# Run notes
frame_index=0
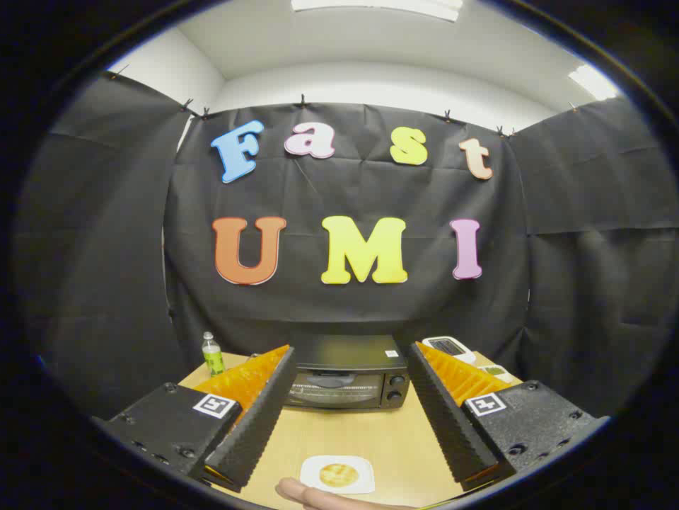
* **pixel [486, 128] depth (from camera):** 1.053 m
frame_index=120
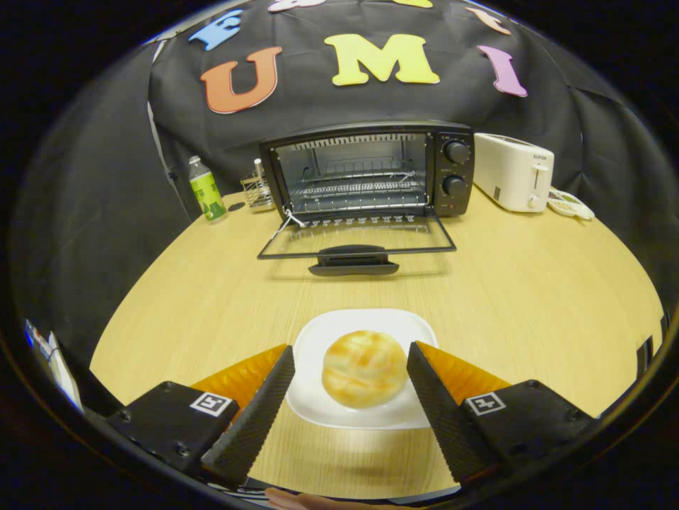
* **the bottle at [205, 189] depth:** 0.474 m
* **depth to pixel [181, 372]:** 0.194 m
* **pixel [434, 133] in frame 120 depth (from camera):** 0.269 m
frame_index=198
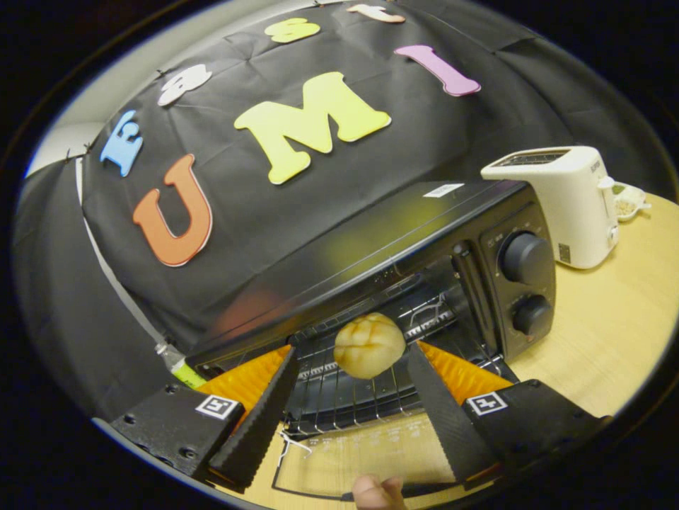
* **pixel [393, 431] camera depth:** 0.164 m
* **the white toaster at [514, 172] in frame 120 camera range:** 0.311 m
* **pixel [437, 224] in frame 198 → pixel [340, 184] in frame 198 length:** 0.421 m
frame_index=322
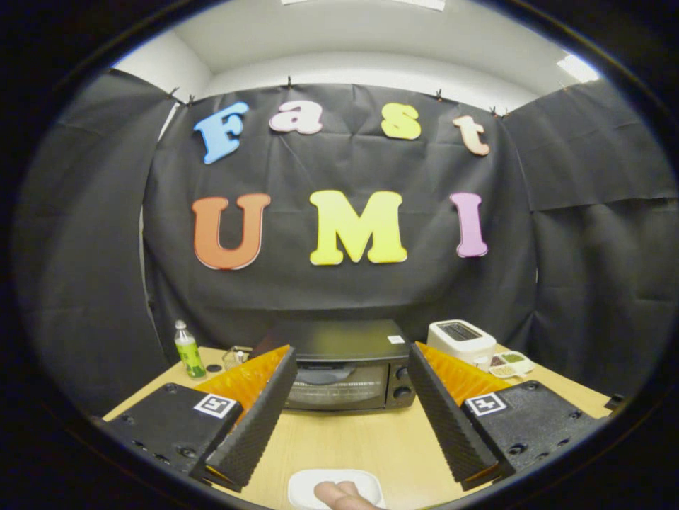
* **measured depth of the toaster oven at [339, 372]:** 0.341 m
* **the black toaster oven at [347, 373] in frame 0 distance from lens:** 0.455 m
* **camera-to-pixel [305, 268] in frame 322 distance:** 0.790 m
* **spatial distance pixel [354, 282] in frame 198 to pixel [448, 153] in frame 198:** 0.519 m
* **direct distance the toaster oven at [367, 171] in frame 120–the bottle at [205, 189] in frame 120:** 0.392 m
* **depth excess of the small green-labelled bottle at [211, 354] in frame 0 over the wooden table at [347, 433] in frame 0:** 0.170 m
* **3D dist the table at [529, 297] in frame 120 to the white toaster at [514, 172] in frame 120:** 0.273 m
